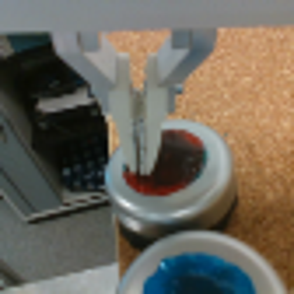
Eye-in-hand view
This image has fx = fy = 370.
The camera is 17.8 cm above the work surface.
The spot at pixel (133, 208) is 3.8 cm above the work surface.
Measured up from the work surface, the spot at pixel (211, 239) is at 3.7 cm.
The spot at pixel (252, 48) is 0.0 cm above the work surface.
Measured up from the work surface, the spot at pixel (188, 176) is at 4.0 cm.
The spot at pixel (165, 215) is 3.7 cm above the work surface.
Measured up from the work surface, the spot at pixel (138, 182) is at 4.1 cm.
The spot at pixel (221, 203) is 2.9 cm above the work surface.
